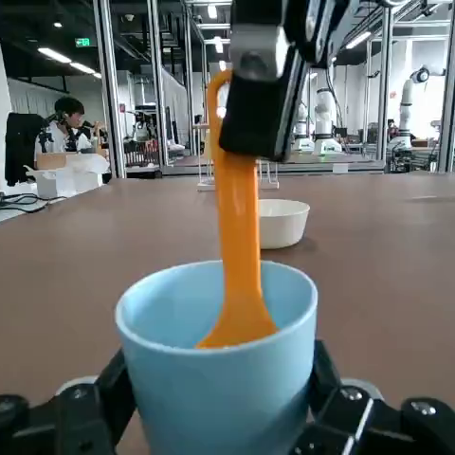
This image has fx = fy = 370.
The straight-line distance between the gripper tips and the light-blue cup located at (229, 400) is 5 cm.
